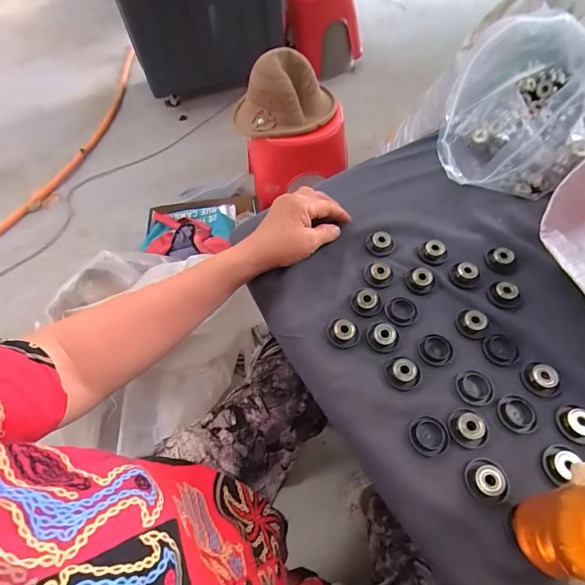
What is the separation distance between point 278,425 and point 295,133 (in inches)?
31.05

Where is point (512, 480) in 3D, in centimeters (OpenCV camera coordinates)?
(18.2, 15.5, 29.8)

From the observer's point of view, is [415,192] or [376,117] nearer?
[415,192]

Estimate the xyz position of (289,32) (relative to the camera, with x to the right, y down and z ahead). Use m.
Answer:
(-0.013, -1.249, 1.733)

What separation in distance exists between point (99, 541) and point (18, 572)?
0.132ft

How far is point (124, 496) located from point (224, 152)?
4.266 feet

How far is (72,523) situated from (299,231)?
0.299 meters

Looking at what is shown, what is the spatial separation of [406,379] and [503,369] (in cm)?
10.0

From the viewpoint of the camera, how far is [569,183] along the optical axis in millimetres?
366

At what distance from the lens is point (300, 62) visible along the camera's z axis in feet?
3.139

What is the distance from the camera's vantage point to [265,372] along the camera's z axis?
43.4cm

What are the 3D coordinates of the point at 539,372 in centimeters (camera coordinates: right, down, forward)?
(23.2, 7.5, 34.0)

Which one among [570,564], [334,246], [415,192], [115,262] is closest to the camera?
[570,564]

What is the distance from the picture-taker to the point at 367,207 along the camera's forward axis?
0.476m

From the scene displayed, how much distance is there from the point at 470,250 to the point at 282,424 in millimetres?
302

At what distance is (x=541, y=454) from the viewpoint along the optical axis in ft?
1.012

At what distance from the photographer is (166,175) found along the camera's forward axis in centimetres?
134.5

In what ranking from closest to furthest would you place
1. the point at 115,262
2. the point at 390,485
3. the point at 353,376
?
the point at 390,485 < the point at 353,376 < the point at 115,262

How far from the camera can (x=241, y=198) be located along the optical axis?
3.489 ft

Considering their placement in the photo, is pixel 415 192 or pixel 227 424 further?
pixel 415 192

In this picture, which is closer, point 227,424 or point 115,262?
point 227,424

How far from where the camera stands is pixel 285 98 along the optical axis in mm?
933

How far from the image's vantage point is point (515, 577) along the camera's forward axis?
0.868 ft
